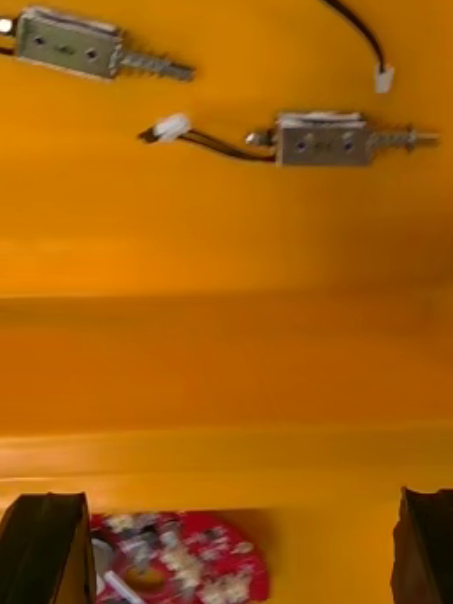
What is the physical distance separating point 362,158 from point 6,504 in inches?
5.75

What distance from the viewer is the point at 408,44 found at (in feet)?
0.67

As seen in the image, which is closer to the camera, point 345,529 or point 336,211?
point 336,211

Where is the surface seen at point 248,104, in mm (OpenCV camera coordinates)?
(7, -63, 214)

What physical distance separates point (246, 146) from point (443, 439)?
10.7 centimetres

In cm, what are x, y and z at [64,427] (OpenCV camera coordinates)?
(-4.5, 3.4, 20.0)

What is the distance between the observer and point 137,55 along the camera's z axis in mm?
197

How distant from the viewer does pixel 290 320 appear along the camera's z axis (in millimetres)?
239

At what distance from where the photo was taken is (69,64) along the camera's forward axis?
0.636 feet

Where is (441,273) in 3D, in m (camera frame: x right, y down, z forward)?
(0.077, -0.011, 0.247)

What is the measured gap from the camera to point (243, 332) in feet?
0.77

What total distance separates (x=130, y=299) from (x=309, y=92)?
0.10 metres

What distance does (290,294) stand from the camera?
0.819 feet

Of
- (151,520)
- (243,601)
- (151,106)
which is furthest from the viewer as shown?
(243,601)

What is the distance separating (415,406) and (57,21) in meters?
0.15

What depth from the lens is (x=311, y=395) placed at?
8.18 inches

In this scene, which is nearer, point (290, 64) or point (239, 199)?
point (290, 64)

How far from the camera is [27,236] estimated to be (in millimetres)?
238

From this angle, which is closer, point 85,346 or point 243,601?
point 85,346

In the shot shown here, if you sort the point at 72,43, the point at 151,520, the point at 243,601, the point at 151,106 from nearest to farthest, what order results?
1. the point at 72,43
2. the point at 151,106
3. the point at 151,520
4. the point at 243,601

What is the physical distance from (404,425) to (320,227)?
73 mm

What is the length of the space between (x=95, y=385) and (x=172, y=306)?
45 millimetres

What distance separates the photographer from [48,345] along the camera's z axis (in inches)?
9.07
